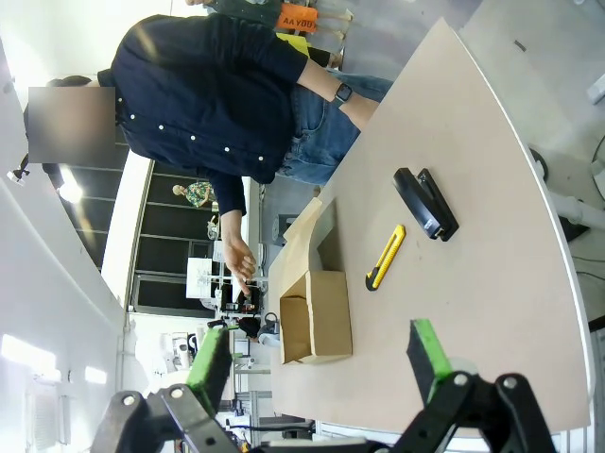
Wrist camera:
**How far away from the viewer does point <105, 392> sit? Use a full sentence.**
Point <105, 392> sits 4.09 meters from the camera.

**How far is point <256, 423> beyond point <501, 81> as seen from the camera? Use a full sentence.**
Relative to the camera, point <256, 423> is deeper than point <501, 81> by 1.02 meters.

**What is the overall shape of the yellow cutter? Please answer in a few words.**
Long and narrow

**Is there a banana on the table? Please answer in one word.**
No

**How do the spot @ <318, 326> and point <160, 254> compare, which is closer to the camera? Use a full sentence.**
When the spot @ <318, 326> and point <160, 254> are compared by distance to the camera, the closer is the spot @ <318, 326>.

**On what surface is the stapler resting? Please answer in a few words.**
A plain, light-coloured tabletop

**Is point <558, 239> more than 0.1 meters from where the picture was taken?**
Yep.

